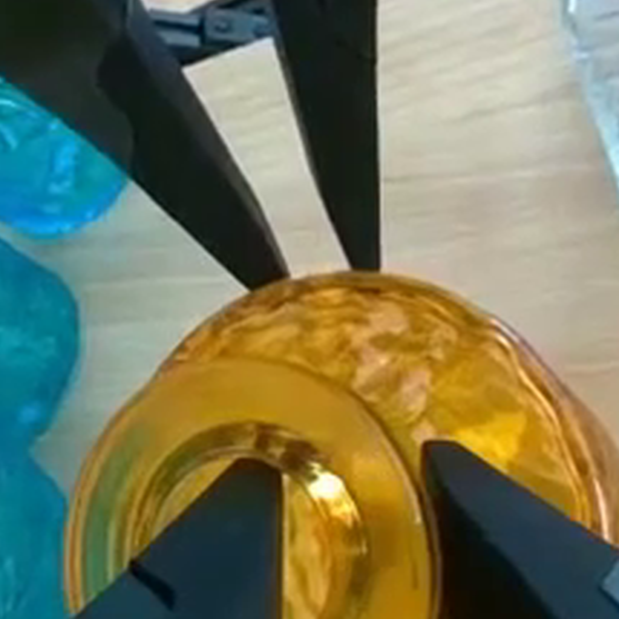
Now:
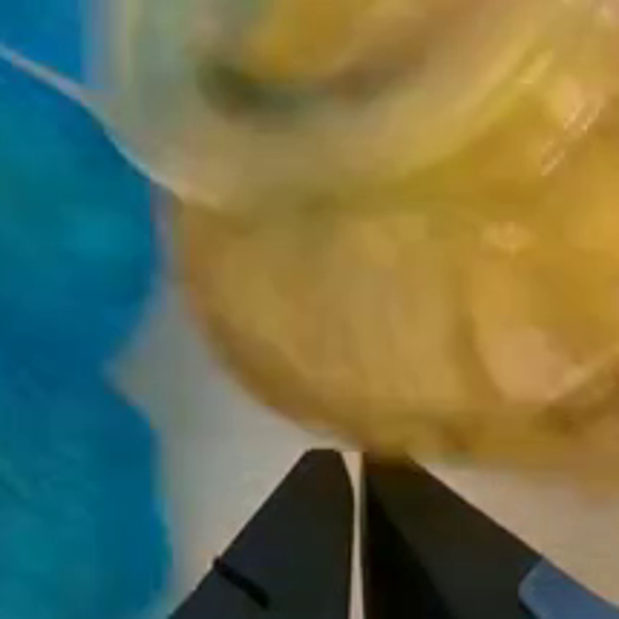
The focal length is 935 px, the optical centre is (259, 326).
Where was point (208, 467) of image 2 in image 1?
hidden
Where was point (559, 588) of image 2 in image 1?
on the gripper
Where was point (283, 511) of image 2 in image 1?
on the gripper
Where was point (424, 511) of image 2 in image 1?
on the gripper
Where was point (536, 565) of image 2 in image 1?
on the gripper
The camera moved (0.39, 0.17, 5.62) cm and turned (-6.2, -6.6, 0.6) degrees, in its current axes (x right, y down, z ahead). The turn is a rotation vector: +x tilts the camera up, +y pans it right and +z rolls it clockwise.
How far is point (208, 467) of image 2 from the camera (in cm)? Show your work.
In image 1: hidden, so can't triangulate
Depth ≈ 18.9 cm
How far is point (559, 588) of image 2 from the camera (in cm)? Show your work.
In image 1: it moves with the camera, so can't triangulate
Depth ≈ 7.0 cm
